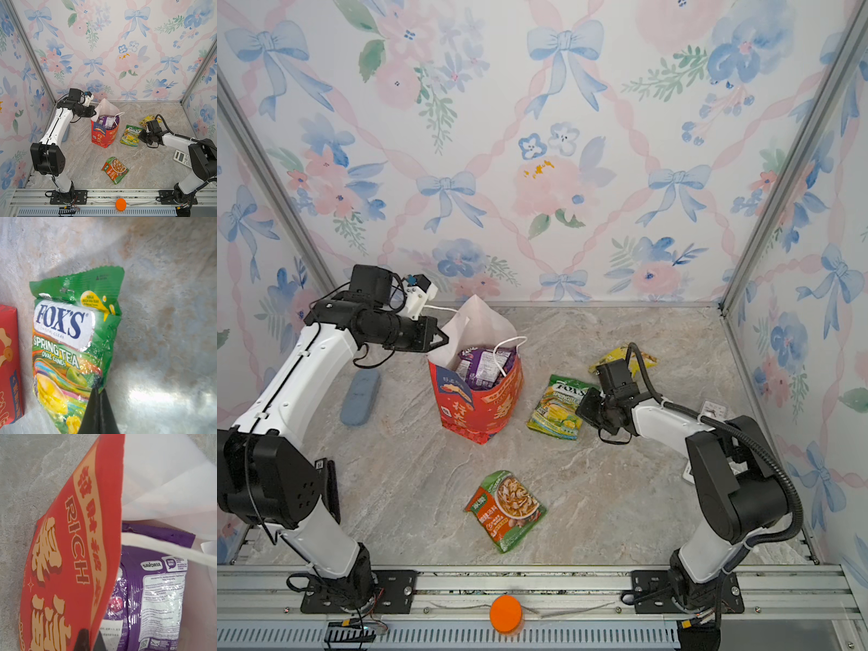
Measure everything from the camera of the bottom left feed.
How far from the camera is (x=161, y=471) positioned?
0.11 metres

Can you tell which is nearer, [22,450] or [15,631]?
[15,631]

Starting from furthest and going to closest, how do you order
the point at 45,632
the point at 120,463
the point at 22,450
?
the point at 22,450 > the point at 45,632 > the point at 120,463

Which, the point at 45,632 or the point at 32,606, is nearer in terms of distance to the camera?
the point at 45,632

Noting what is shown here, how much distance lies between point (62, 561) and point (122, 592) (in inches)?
2.62

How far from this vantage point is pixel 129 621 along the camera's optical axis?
168mm

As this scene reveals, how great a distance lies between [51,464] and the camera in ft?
1.12

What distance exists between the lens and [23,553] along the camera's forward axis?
298mm

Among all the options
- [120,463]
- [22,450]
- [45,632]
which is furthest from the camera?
[22,450]

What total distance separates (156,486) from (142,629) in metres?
0.12

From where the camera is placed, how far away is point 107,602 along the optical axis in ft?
0.25

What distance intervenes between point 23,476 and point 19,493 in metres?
0.03

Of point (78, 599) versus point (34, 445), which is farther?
point (34, 445)

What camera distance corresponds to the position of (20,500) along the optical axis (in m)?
0.31

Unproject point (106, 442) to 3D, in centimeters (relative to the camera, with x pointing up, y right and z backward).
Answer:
(4.2, -0.1, -8.1)

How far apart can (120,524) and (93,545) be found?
0.072 ft

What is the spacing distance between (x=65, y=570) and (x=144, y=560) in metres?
0.08

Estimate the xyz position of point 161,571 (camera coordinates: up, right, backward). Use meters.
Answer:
(-0.024, 0.047, -0.177)

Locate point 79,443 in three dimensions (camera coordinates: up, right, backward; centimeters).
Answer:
(19.9, -6.4, -38.0)

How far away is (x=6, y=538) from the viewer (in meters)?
0.29

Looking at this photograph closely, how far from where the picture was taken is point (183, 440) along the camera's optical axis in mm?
95

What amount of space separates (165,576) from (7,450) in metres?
0.32

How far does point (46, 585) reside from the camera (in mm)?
140
